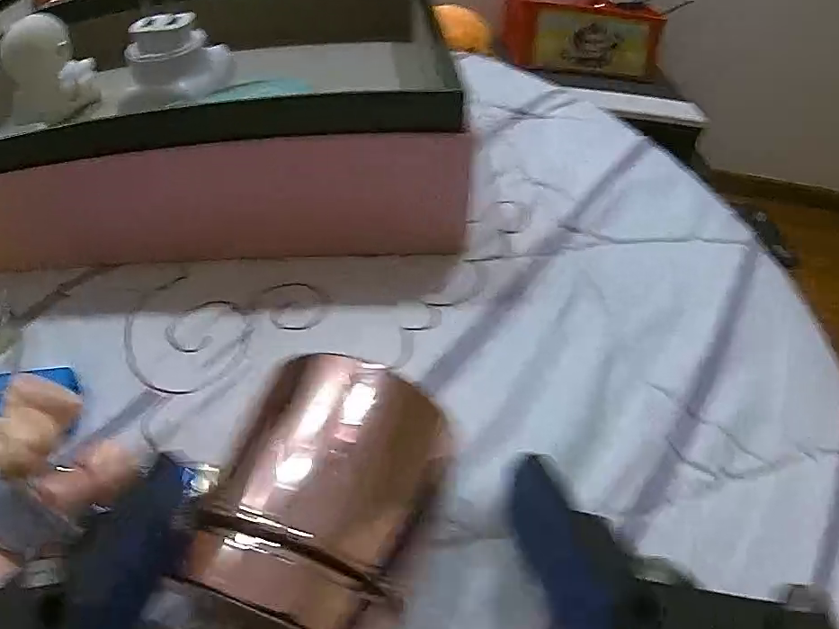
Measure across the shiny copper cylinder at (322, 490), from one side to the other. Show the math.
Real span ≈ 4.0 cm
Edge pixels: (234, 450), (425, 538)
Span in pixels = √((425 - 234)² + (538 - 450)²) = 210 px
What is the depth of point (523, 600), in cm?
10.5
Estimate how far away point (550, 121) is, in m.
0.241
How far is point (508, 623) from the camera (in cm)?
10.2
